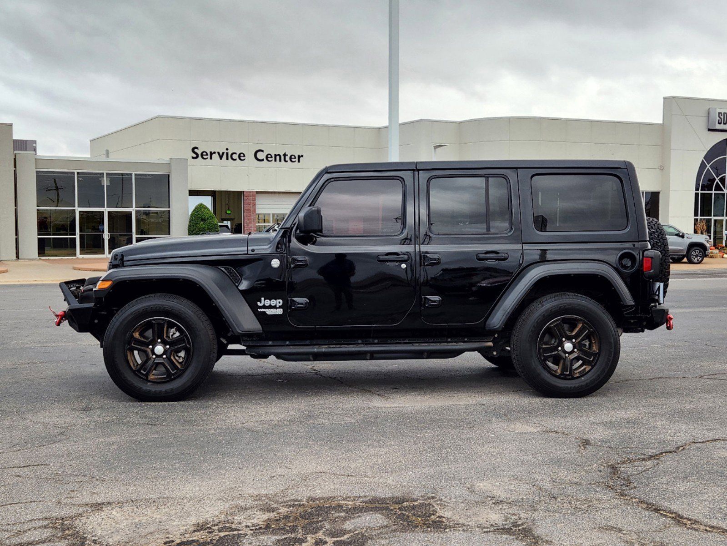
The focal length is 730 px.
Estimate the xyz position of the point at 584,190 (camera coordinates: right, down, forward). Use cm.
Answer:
(197, -73, 649)

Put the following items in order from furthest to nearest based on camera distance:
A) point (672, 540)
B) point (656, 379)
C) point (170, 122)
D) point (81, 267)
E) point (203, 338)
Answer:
point (170, 122), point (81, 267), point (656, 379), point (203, 338), point (672, 540)

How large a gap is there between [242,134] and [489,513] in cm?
3666

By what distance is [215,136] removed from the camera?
3822cm

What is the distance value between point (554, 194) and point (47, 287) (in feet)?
53.9

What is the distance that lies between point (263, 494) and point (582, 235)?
3.75 m

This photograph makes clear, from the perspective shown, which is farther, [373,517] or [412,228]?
[412,228]

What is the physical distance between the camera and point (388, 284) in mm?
6184

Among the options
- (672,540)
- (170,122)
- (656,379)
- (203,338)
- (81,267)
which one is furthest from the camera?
(170,122)

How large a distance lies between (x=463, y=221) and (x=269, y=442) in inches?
102

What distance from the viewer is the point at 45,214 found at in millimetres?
31859

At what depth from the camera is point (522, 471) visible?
4.42 metres

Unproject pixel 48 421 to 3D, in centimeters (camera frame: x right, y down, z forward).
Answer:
(-242, 114, 560)

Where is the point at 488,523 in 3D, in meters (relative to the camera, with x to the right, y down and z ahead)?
(0.62, 1.25, 3.62)

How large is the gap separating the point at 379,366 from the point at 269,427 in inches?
107

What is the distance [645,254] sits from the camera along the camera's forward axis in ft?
20.7

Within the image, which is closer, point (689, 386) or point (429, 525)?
point (429, 525)

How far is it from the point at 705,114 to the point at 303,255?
137 feet

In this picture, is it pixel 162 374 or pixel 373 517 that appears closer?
pixel 373 517

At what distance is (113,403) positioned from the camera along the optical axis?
6164 mm

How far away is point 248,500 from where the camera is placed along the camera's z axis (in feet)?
12.9

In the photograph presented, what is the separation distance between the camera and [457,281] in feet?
20.4

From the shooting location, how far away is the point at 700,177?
139 feet
